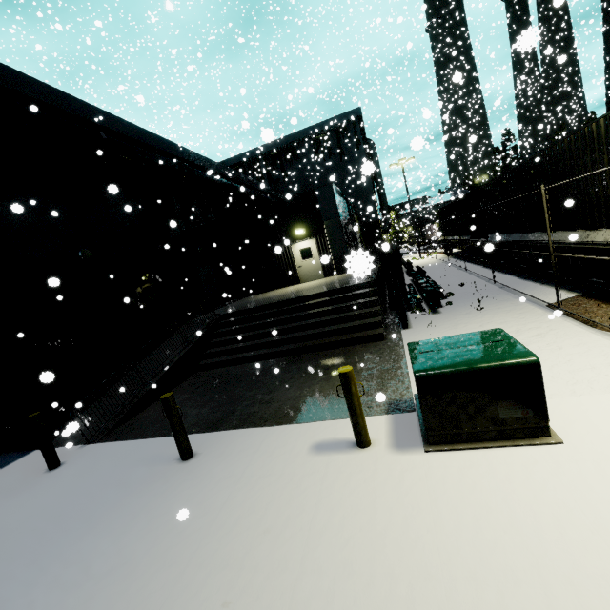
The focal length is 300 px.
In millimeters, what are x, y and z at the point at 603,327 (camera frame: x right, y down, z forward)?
(6192, 464, 6320)

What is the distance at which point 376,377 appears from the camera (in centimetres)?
657

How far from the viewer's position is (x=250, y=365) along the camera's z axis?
9.83 metres

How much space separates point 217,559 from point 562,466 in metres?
3.71

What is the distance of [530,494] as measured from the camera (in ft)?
9.75

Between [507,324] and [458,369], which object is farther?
[507,324]

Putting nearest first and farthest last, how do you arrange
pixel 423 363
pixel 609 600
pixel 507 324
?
pixel 609 600
pixel 423 363
pixel 507 324

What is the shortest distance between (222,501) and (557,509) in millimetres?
3622

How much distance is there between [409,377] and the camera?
20.4 ft

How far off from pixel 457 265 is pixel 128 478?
66.1 ft

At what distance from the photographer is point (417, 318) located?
10.5 m

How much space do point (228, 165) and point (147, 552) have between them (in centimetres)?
3599

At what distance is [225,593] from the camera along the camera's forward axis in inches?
109

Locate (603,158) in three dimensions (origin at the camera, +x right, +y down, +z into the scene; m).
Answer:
(6.47, -3.17, 6.61)

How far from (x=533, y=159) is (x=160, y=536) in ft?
42.5

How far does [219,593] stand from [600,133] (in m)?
10.2

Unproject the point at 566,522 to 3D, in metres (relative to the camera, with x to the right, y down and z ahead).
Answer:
(2.26, 1.88, 2.63)

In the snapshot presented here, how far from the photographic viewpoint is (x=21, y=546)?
13.4 feet

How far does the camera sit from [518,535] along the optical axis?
2.63m

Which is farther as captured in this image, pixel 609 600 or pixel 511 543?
pixel 511 543

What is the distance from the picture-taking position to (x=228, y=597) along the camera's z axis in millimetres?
2732

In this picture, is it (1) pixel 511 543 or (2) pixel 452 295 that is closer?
(1) pixel 511 543

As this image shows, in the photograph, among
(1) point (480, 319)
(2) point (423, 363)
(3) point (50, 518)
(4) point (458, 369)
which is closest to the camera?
(4) point (458, 369)
